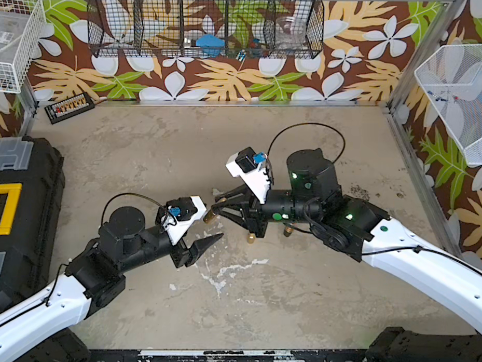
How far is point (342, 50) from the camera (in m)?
1.110
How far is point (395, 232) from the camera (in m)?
0.533
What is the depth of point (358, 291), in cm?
86.4
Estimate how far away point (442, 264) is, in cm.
48.4
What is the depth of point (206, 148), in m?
1.131
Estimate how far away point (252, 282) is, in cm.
87.9
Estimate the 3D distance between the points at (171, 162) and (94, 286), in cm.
53.9
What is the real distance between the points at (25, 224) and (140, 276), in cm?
28.5
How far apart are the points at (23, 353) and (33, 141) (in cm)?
52.1
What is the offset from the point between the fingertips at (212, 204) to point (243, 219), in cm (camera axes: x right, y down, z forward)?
5.1, 2.0, -4.3
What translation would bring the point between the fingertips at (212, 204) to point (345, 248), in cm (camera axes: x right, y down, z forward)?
18.7, 3.8, -15.6
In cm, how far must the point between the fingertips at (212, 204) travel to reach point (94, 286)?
25.3
